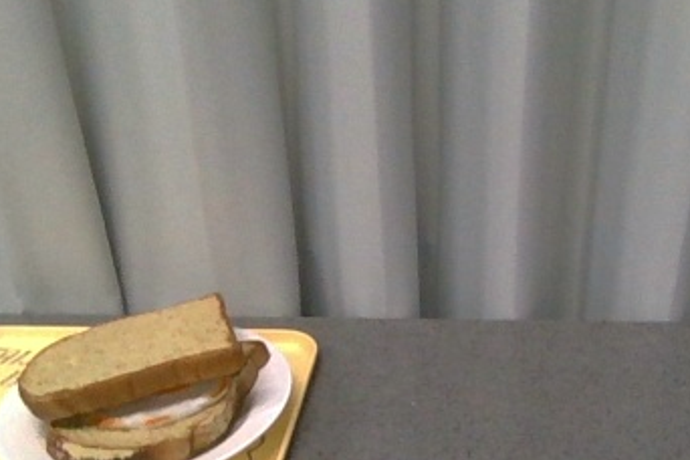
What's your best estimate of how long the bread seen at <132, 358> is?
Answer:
Around 13.8 cm, longest side.
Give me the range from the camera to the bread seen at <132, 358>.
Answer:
52.1 cm or so.
